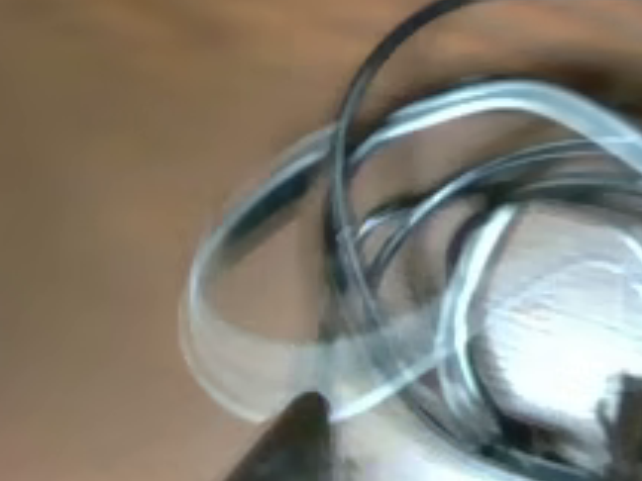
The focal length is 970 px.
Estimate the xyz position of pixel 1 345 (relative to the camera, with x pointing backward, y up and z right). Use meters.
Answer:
(-0.393, -0.039, -0.120)

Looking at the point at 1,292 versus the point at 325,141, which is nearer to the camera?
the point at 325,141

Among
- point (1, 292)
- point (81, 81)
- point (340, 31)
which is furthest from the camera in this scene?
point (1, 292)

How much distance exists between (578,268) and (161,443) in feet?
0.554

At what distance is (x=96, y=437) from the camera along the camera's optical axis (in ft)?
1.232

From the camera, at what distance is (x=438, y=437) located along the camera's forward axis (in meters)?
0.300

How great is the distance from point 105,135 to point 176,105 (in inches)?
1.32

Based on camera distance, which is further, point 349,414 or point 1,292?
point 1,292

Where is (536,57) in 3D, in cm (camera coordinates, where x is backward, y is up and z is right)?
(-26.1, 5.1, 6.0)

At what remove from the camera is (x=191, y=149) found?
32.9 cm

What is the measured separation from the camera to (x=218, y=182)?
1.068 ft

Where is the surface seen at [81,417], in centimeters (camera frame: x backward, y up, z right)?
(-37.7, -6.4, -8.6)

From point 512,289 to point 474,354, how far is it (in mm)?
24

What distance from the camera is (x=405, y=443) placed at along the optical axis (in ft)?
1.005

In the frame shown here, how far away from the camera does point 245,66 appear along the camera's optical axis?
31.2 centimetres

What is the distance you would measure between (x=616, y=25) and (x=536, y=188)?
51 millimetres

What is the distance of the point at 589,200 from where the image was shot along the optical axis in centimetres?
26.0

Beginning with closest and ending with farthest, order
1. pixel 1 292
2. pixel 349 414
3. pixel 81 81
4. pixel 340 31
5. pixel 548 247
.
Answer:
pixel 548 247 < pixel 340 31 < pixel 349 414 < pixel 81 81 < pixel 1 292

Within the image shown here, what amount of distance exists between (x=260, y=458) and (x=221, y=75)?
9.63 inches

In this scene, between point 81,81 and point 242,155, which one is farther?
point 81,81

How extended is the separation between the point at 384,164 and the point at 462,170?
2.6 centimetres

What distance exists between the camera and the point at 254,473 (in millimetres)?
82

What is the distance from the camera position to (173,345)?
348mm
